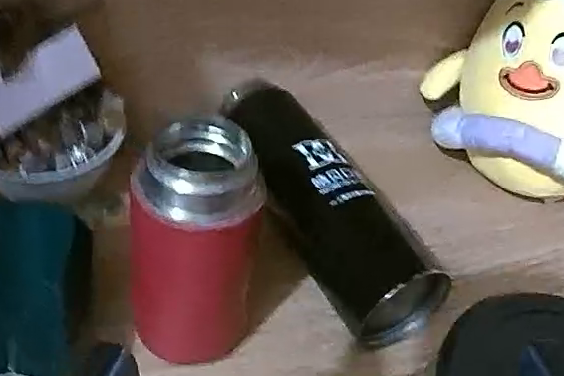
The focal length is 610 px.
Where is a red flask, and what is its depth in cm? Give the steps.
Location: (191, 265)
Endpoints: (130, 239), (258, 239)
Size in pixels = 258 - 130 = 128 px
Real size ≈ 5.8 cm
Depth = focal length · real size / size in pixels = 610 · 5.8 / 128 = 27.6 cm
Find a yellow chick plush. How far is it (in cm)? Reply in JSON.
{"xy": [556, 107], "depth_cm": 43.1}
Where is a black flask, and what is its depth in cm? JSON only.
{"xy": [341, 217], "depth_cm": 34.8}
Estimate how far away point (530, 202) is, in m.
0.505
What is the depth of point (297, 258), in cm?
40.0
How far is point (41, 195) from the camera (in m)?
0.339
